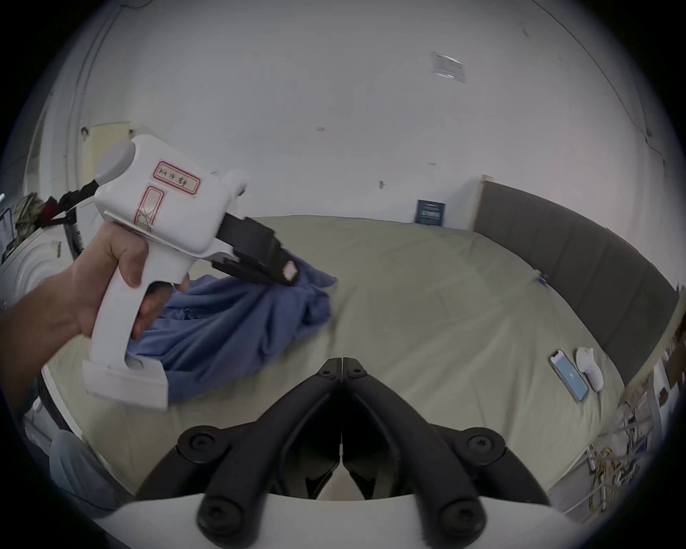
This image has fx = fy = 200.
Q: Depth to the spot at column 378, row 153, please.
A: I'd say 93.0 cm.
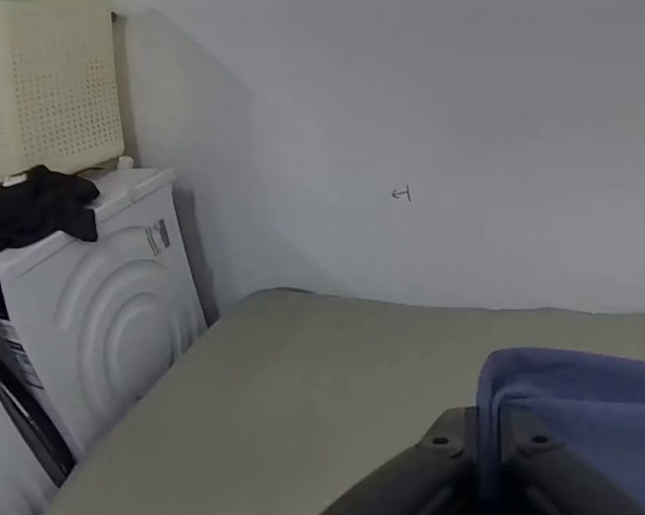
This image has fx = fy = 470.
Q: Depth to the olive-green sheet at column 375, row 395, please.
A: I'd say 87.9 cm.
